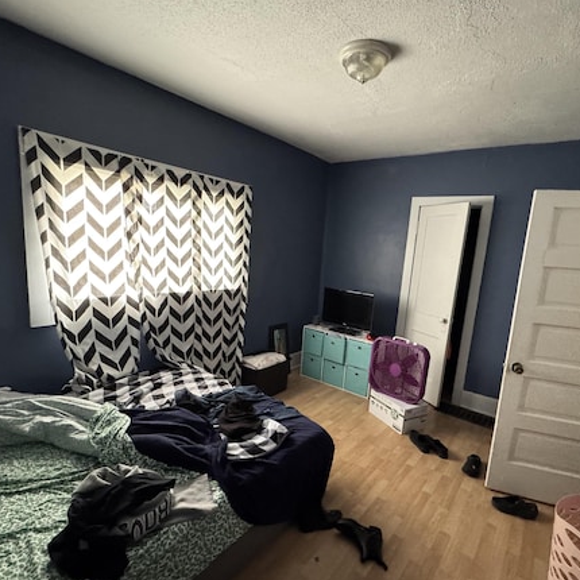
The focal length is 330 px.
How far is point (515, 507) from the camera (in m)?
1.953
